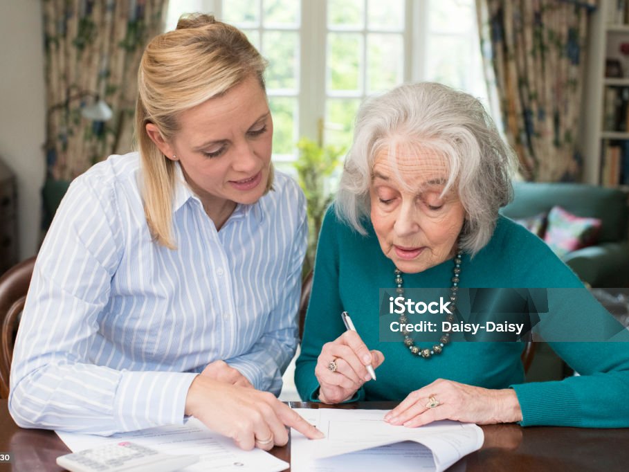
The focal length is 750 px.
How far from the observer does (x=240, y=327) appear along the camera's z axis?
1.50m

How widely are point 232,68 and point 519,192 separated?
3.54m

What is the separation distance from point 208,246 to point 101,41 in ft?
11.8

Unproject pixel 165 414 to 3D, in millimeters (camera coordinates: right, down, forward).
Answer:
(-224, 267, 1126)

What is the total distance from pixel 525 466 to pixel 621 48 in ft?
15.2

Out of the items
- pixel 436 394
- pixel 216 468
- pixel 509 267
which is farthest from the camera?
pixel 509 267

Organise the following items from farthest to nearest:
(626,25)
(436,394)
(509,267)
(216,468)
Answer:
(626,25), (509,267), (436,394), (216,468)

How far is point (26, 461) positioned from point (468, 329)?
840 millimetres

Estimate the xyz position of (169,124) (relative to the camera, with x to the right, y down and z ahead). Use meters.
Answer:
(-0.27, -0.21, 1.39)

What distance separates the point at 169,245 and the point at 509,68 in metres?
4.07

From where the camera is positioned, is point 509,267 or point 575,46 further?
point 575,46

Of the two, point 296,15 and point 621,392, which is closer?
point 621,392

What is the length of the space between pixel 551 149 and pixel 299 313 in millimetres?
3820

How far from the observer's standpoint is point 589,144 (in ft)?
16.9

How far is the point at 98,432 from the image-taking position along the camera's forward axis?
3.76 feet

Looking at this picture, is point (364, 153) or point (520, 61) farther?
point (520, 61)

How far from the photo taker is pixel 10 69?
4700 millimetres

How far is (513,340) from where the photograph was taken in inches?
59.2

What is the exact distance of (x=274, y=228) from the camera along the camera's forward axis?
1.61 metres

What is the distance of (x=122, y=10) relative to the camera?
4.65 metres

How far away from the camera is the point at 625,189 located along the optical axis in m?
5.09

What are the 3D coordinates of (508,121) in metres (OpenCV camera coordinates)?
(1.30, -0.77, 5.05)

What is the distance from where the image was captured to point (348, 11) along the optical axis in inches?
197
